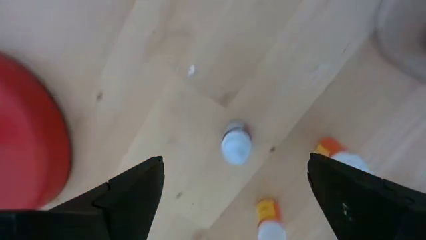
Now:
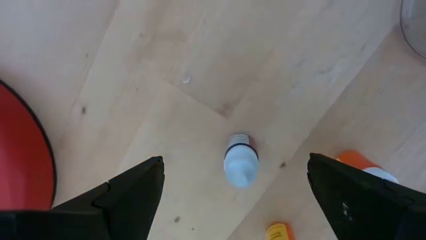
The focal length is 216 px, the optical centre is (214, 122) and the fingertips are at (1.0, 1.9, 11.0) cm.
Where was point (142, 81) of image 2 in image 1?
[152, 73]
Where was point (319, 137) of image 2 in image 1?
[305, 125]
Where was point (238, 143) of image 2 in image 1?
[235, 129]
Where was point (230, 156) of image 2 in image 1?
[227, 140]
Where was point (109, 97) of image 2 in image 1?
[122, 86]
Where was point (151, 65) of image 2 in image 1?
[161, 59]
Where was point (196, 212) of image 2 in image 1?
[196, 189]
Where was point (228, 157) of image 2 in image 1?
[225, 141]
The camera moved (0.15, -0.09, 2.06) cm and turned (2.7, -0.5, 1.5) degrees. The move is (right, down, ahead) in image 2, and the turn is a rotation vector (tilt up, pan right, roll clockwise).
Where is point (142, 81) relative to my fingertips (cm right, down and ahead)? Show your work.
Same point in image 1: (152, 73)
Lens distortion: small
With the camera's turn undone = (152, 73) rotated by (-2.7, 0.5, -1.5) degrees = (153, 85)
Shift in x = 153 - 142 = 11 px
Pixels from centre = 153 - 214 = -61 px
Depth = (focal length * move right - pixels from centre * move ahead) / shift = (216 * 0.15 - (-61) * 2.06) / 11 = (32.4 - (-125.66)) / 11 = 158.06 / 11 = 14.4 cm
Right of the camera = (x - centre x) * depth / focal length = (142 - 214) * 14.4 / 216 = -4.8 cm
Down from the camera = (y - centre y) * depth / focal length = (81 - 122) * 14.4 / 216 = -2.7 cm
Offset = (right, down, depth) - fingertips = (-4.8, -2.7, 14.4) - (1.0, 1.9, 11.0) = (-5.8, -4.6, 3.4) cm
Between the fingers? no
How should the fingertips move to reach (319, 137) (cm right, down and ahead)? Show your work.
Same point in image 1: (305, 125)
Lens distortion: small, but there's too little parallax to triangulate reliably
Depth by eye: about 12.9 cm
Right of the camera = (x - centre x) * depth / focal length = (319 - 214) * 12.9 / 216 = 6.3 cm
Down from the camera = (y - centre y) * depth / focal length = (137 - 122) * 12.9 / 216 = 0.9 cm
Offset = (right, down, depth) - fingertips = (6.3, 0.9, 12.9) - (1.0, 1.9, 11.0) = (5.3, -1.0, 1.9) cm
Between the fingers? no
